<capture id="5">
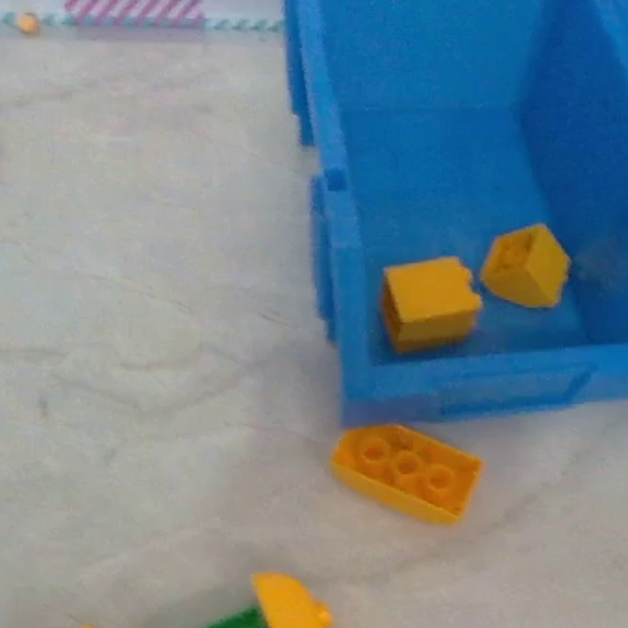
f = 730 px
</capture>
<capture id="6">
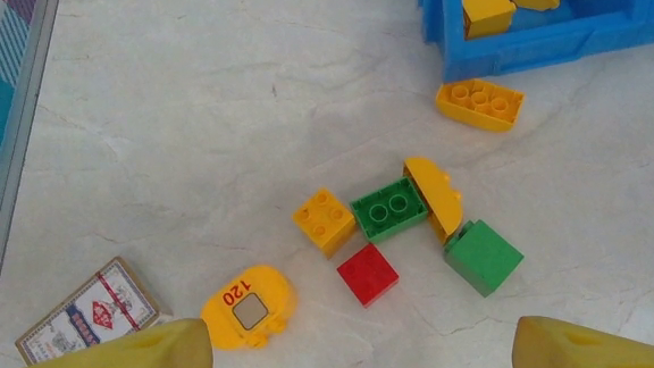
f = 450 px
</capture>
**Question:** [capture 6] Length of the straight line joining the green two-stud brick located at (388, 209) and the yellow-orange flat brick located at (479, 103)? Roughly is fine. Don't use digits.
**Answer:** eleven centimetres

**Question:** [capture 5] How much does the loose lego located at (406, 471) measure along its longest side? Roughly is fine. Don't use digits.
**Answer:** six centimetres

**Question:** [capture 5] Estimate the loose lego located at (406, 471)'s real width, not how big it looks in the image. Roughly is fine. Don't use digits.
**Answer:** four centimetres

